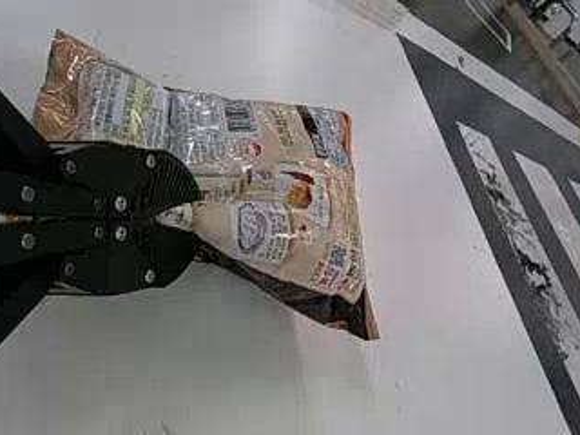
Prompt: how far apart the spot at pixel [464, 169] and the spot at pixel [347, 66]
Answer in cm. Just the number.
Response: 210.8

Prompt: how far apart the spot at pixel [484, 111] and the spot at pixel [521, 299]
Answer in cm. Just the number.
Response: 187.4

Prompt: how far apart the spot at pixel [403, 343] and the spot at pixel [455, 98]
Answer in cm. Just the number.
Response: 306.7

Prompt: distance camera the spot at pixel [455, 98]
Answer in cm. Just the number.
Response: 294.2

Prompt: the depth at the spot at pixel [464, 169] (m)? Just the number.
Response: 2.364

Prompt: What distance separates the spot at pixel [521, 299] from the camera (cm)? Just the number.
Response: 191.8

